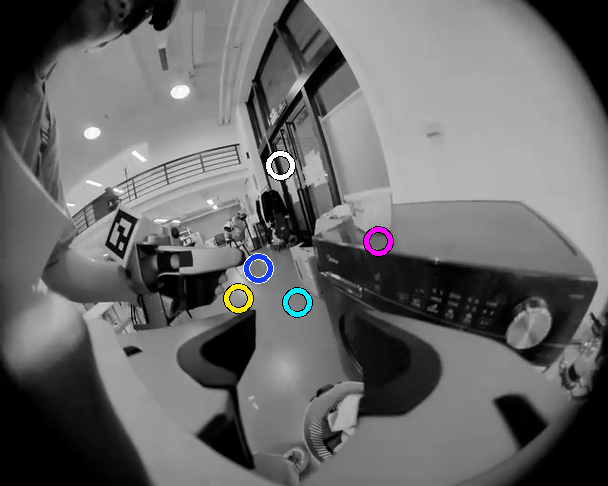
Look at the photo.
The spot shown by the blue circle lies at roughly 273 centimetres from the camera.
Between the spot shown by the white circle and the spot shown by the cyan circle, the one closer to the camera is the spot shown by the cyan circle.
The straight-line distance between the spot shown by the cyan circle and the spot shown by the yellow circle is 93 centimetres.
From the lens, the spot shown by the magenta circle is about 19 centimetres away.
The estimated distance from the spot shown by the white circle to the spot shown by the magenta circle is 340 centimetres.
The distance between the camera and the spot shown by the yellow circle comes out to 182 centimetres.
